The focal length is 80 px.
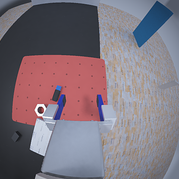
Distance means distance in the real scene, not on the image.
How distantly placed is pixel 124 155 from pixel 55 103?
63.01 inches

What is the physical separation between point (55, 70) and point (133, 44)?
224.9 cm

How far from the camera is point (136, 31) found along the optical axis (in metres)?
1.773

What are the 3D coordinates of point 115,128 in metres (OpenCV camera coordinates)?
(0.414, 0.604, 1.159)

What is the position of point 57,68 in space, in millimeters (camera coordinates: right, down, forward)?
(-119, -79, 286)

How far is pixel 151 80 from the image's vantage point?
159.0cm

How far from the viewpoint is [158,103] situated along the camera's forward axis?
1515 mm

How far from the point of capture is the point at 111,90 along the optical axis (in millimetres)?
1287

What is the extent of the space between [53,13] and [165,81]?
9.641ft

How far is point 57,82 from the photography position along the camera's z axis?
0.274m

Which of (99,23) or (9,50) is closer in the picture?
(9,50)

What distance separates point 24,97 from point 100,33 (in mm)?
1927

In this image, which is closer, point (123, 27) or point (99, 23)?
point (99, 23)

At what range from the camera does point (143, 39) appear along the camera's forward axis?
155.3 centimetres

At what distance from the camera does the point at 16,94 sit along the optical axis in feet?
0.745

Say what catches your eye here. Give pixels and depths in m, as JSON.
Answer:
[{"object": "plug", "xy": [56, 93], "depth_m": 0.252}, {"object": "block", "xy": [16, 136], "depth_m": 0.177}, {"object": "nut", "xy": [38, 108], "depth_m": 0.229}]

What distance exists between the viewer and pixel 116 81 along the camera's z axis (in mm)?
1348

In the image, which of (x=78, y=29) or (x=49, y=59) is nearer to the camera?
(x=49, y=59)
